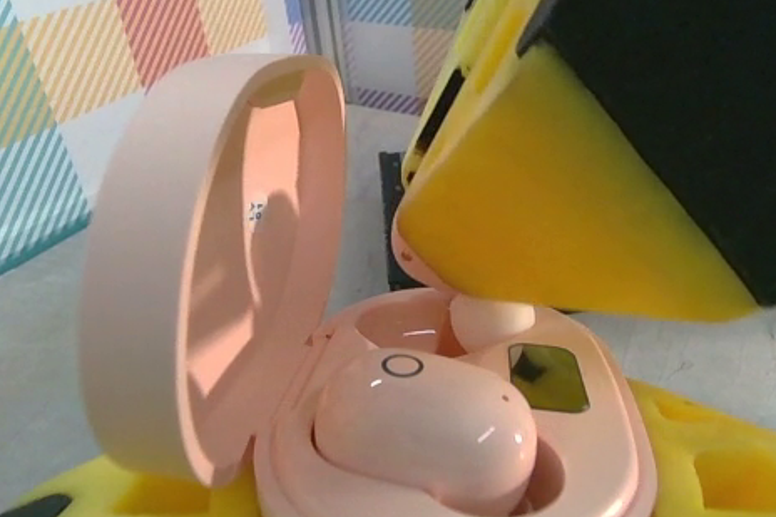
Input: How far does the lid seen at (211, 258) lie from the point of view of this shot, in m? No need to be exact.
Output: 0.07 m
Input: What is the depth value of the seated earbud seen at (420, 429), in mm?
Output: 56 mm
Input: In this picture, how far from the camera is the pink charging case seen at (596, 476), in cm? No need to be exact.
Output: 6 cm
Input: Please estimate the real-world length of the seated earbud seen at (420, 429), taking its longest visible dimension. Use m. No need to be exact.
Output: 0.02 m
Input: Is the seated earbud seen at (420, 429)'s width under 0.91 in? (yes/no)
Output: yes
